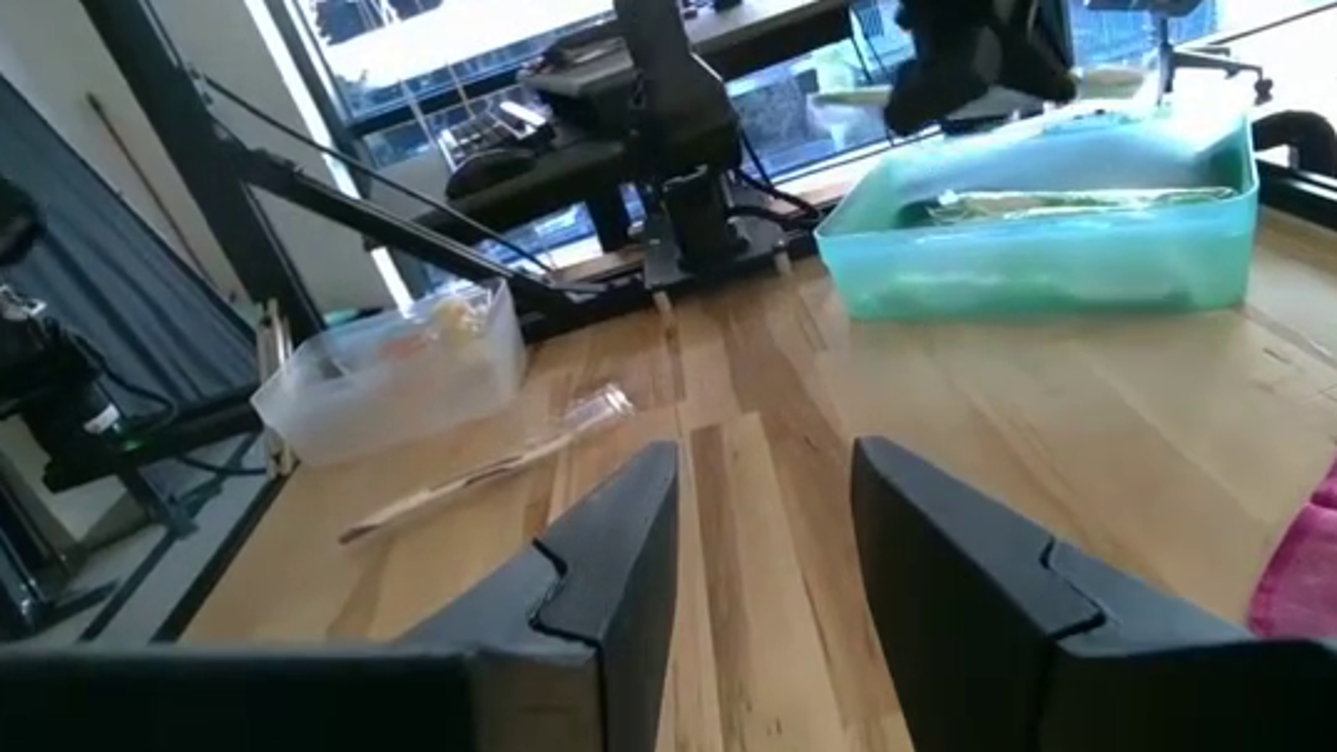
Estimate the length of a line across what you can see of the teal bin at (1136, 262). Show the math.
Physical size ≈ 26.1 cm
Edge pixels: (824, 222), (1255, 207)
Size in pixels = sqrt((1255 - 824)^2 + (222 - 207)^2) = 431 px
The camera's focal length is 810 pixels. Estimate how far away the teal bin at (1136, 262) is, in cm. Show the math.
Distance = focal length * physical size / size in pixels = 810 * 26.1 / 431 = 49.1 cm
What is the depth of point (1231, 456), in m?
0.347
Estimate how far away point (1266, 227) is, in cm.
51.1
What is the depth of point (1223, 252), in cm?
42.8
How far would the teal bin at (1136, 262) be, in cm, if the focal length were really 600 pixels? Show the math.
Distance = focal length * physical size / size in pixels = 600 * 26.1 / 431 = 36.3 cm
